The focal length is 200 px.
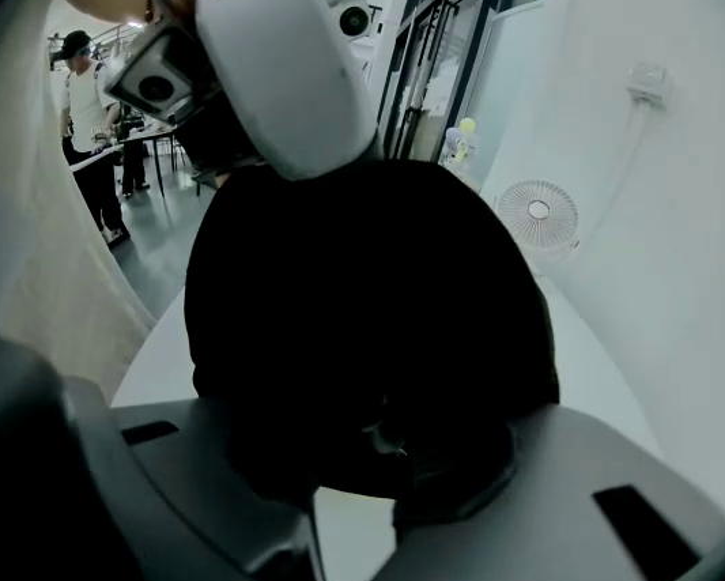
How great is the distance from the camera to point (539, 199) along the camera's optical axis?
0.264 m

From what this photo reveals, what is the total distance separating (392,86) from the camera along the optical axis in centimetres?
219.7

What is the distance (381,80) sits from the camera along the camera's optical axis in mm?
2314

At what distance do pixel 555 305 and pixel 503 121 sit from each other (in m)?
1.111

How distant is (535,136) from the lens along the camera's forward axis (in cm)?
36.3

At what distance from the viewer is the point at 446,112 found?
108.5 centimetres

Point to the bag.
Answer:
(369,294)

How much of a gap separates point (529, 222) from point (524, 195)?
0.058 meters

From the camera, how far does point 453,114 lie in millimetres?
1063

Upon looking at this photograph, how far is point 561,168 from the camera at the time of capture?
1.041 ft

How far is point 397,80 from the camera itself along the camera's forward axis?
1.949 m

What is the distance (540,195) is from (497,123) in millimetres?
1016

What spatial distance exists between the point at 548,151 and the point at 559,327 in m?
0.472

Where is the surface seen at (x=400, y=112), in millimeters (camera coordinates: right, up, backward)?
(446, 2273, -2034)

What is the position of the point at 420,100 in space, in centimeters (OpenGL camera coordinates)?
(55.0, 189.8, -149.7)
